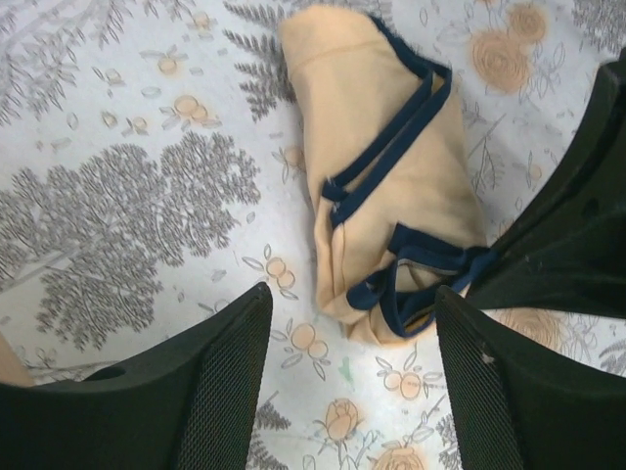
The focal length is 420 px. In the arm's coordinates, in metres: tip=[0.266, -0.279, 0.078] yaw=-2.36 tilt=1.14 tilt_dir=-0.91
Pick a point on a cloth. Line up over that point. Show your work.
Cloth: pixel (394, 200)
Going straight down, the gripper lands at: (323, 308)
Gap right in the picture ≈ 0.031 m
Gap up in the picture ≈ 0.052 m
Picture right, in the arm's axes = (cos(yaw), sin(yaw)) = (cos(-2.36), sin(-2.36)) = (-0.710, -0.704)
Picture up, in the arm's axes = (-sin(yaw), cos(yaw)) = (0.704, -0.710)
Move = gap right · picture right + gap up · picture up = 0.031 · (-0.710, -0.704) + 0.052 · (0.704, -0.710) = (0.015, -0.059) m
Target = tip + move = (0.266, -0.279) + (0.015, -0.059) = (0.281, -0.338) m
Length of the move = √(0.015² + (-0.059)²) = 0.061 m
Already lined up (within 0.02 m)? 0.061 ≥ 0.02, so no
